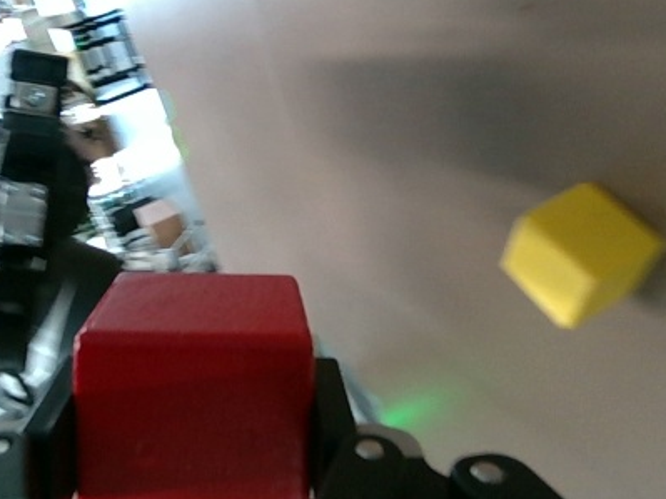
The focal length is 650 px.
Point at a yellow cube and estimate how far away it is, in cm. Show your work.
Pixel: (580, 251)
Opposite edges: (532, 297), (623, 207)
Apparent size = √((623 - 532)² + (297 - 207)²) = 128 px
Physical size ≈ 6.6 cm
Distance from the camera = focal length × physical size / apparent size = 650 × 6.6 / 128 = 33.5 cm
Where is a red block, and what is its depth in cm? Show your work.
Pixel: (194, 367)
Opposite edges: (77, 414), (307, 414)
Apparent size = 307 - 77 = 230 px
Physical size ≈ 4.9 cm
Distance from the camera = focal length × physical size / apparent size = 650 × 4.9 / 230 = 13.8 cm
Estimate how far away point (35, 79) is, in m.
0.308
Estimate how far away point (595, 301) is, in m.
0.324
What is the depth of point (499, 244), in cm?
44.6
